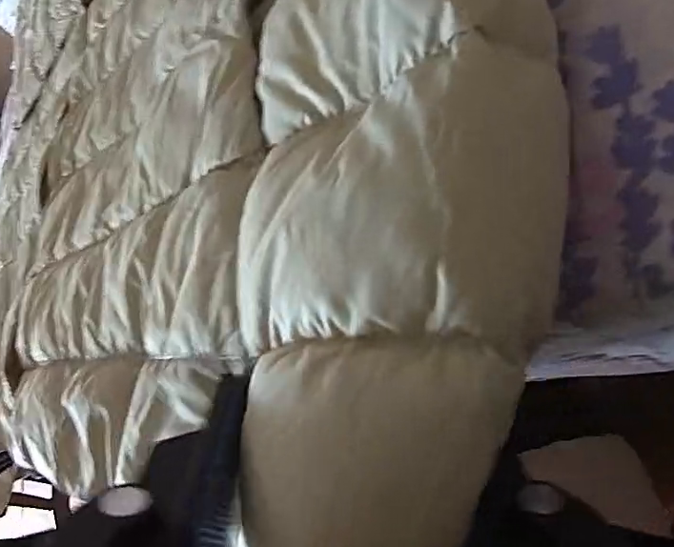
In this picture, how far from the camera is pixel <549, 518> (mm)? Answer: Pixel <549, 518> sits about 79mm away.
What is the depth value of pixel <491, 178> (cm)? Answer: I'd estimate 9.1cm.
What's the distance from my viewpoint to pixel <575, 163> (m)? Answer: Its depth is about 0.101m.
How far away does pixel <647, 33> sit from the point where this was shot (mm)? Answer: 93mm.
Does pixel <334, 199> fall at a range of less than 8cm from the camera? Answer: No
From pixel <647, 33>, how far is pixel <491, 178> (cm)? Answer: Straight line: 4.5cm.
